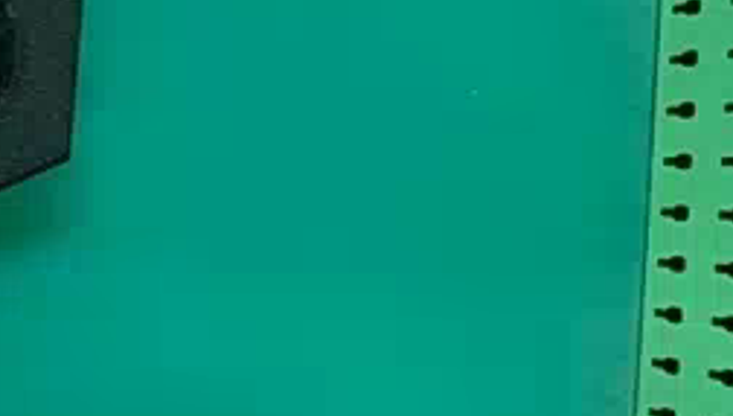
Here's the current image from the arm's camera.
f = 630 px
Q1. How far away from the viewer does the spot at pixel 670,411 sit?
a: 399mm
b: 646mm
A1. b

Q2. How far would I have to move to get from the spot at pixel 562,248 to the spot at pixel 670,411 in a straight line?
a: 214mm
b: 131mm
A2. a

Q3. Based on this photo, what's the distance between the spot at pixel 647,112 and the spot at pixel 621,167?
a: 70mm
b: 33mm
c: 16mm
A3. a

Q4. Depth reading at the spot at pixel 708,1?
a: 619mm
b: 1113mm
A4. a

Q5. What distance is the spot at pixel 647,112 from the camera at?
a: 362mm
b: 646mm
c: 1153mm
A5. b

Q6. If you measured straight from the spot at pixel 621,330 to the spot at pixel 708,1 with a ruler, what would you get?
a: 569mm
b: 327mm
A6. b

